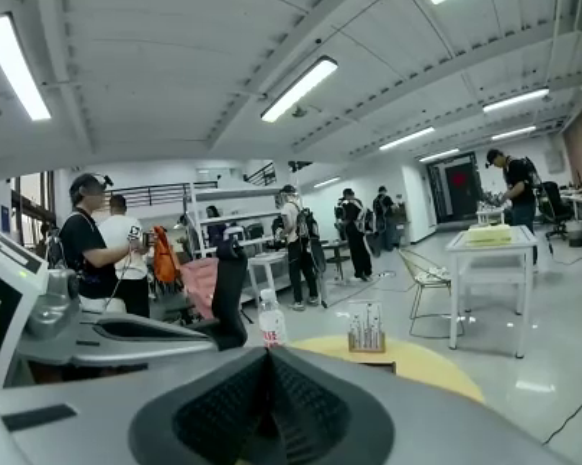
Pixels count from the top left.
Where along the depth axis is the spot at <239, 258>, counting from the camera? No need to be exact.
Around 147 centimetres.

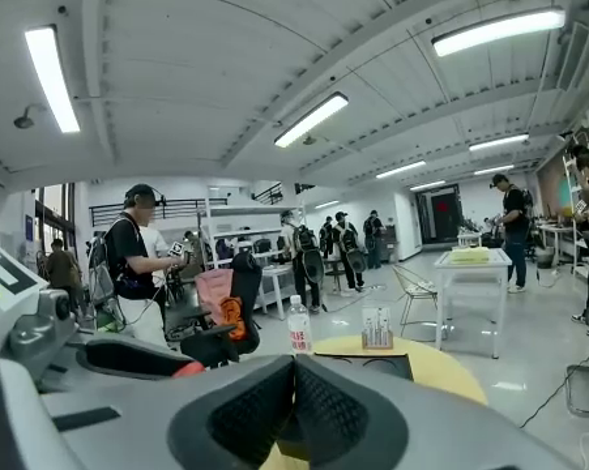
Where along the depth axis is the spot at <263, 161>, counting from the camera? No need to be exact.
Around 395 centimetres.

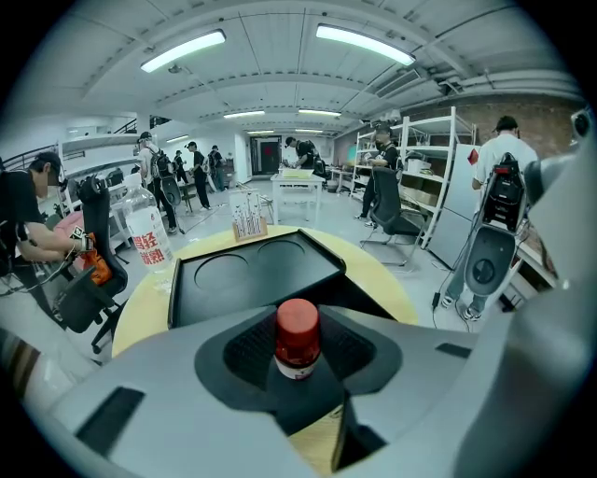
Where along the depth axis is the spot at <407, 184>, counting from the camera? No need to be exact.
Around 247 centimetres.

